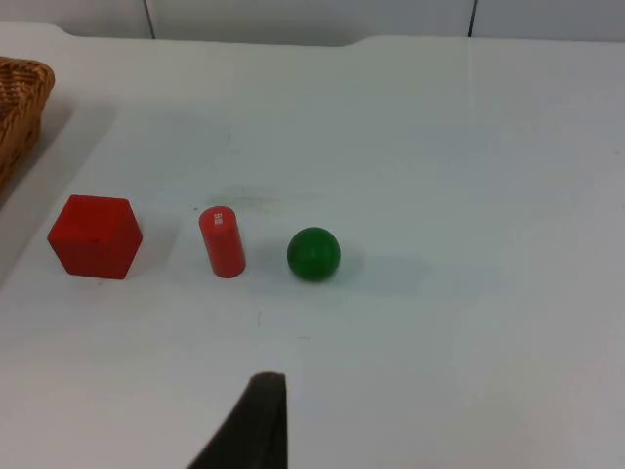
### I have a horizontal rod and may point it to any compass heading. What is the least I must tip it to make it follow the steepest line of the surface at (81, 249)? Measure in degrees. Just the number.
90

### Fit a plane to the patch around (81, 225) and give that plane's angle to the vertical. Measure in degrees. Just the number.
88

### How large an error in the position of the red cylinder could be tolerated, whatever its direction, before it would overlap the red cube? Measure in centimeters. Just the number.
7

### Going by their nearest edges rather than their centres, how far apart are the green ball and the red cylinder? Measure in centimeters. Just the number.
4

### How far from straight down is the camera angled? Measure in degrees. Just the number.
42

